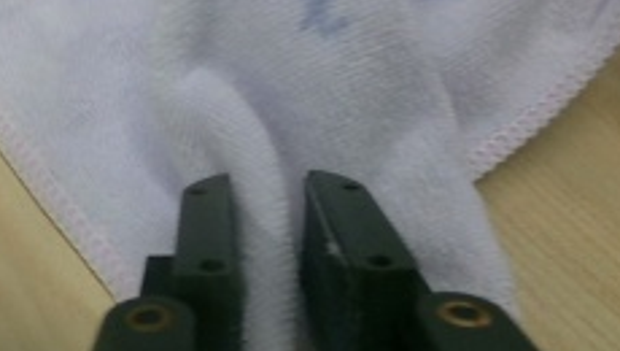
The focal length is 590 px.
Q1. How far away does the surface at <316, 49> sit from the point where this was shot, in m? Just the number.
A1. 0.102

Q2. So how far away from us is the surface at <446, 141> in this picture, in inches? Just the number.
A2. 4.1

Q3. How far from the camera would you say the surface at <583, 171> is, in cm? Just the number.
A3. 13.5

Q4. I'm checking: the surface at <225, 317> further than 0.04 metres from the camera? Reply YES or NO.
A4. YES

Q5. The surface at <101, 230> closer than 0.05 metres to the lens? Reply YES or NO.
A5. NO

